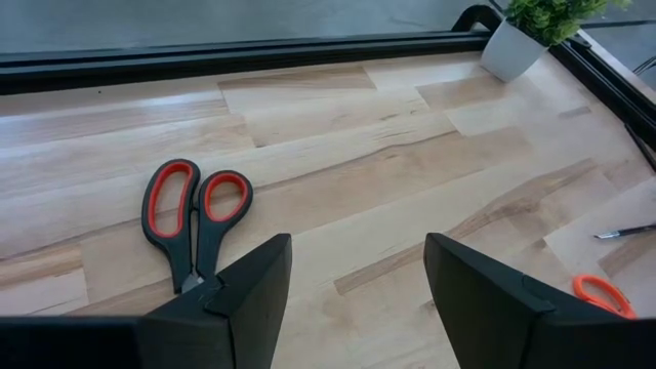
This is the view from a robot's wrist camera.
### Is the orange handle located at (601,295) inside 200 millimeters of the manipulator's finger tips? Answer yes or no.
No.

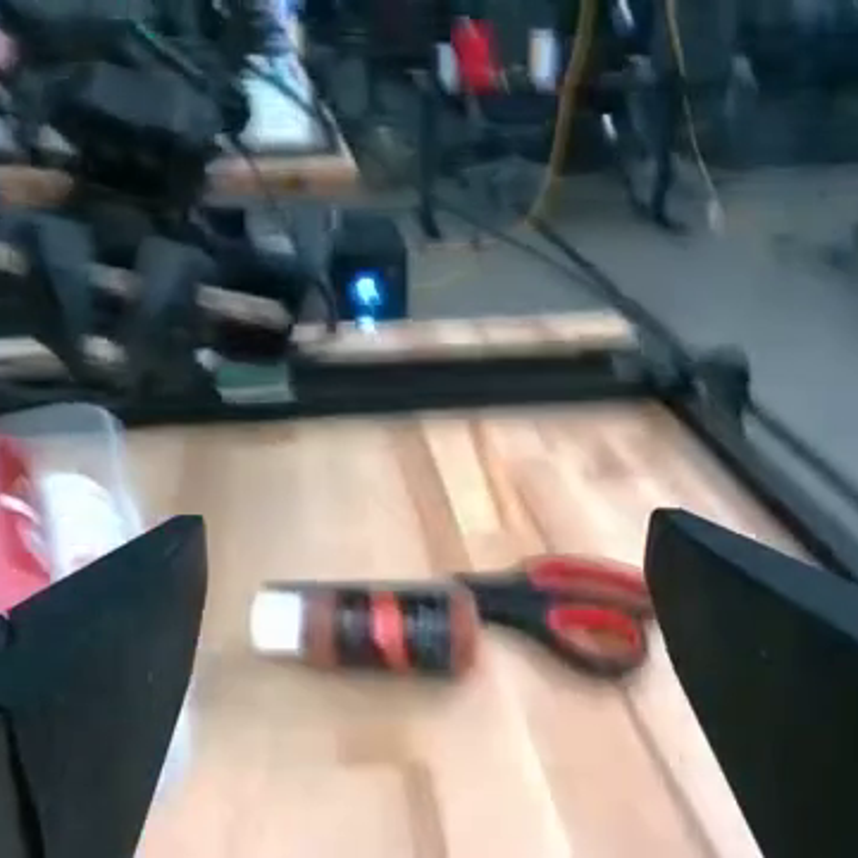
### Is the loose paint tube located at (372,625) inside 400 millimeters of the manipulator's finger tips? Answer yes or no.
Yes.

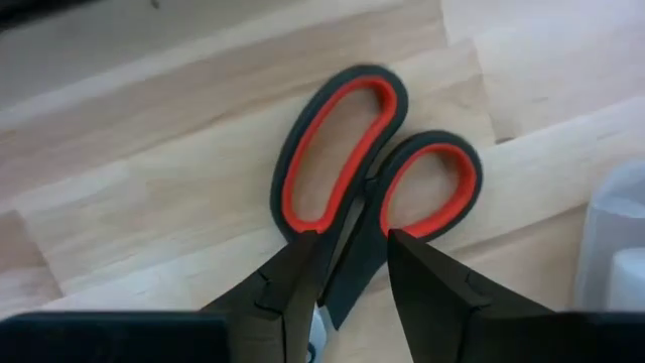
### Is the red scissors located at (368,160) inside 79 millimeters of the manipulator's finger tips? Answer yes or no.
Yes.

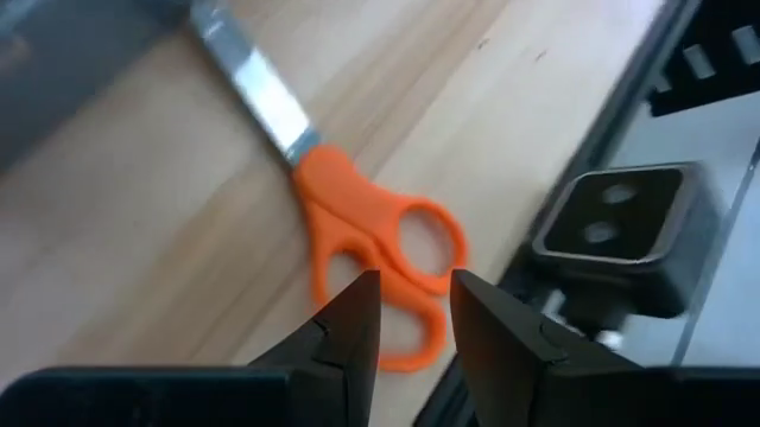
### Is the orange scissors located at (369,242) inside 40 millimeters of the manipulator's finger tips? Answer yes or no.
Yes.

